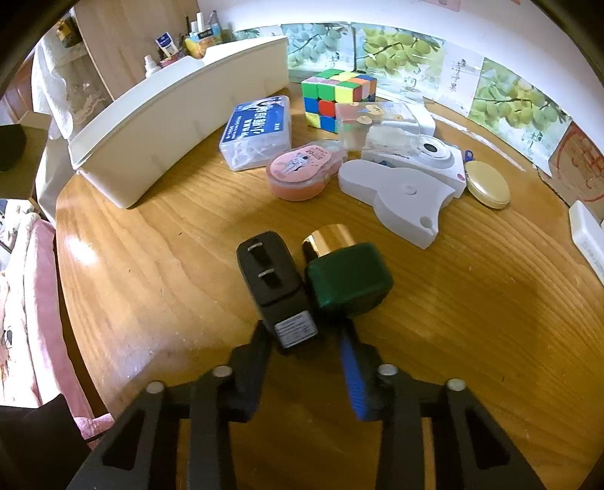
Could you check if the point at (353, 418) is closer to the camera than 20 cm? yes
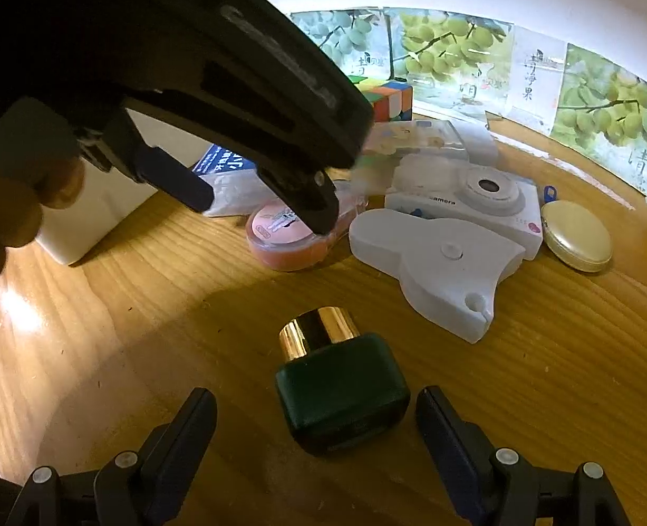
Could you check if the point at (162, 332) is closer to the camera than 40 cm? yes
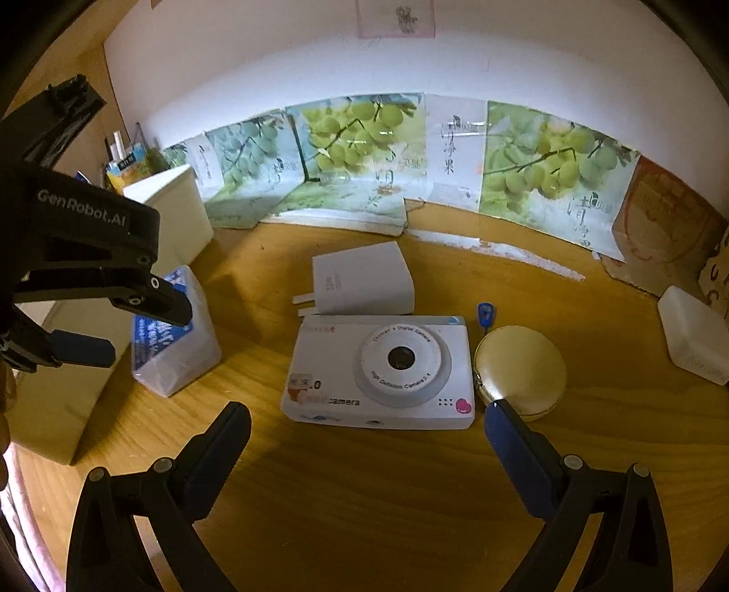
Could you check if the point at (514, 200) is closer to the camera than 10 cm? no
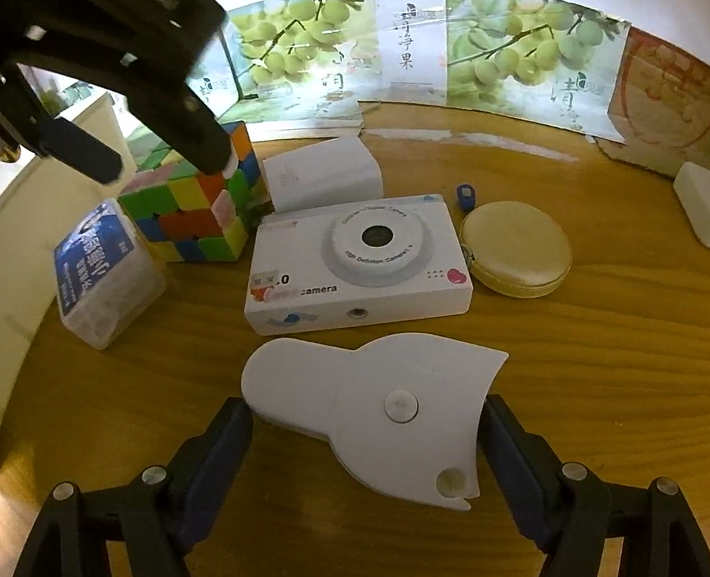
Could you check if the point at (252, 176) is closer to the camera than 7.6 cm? no
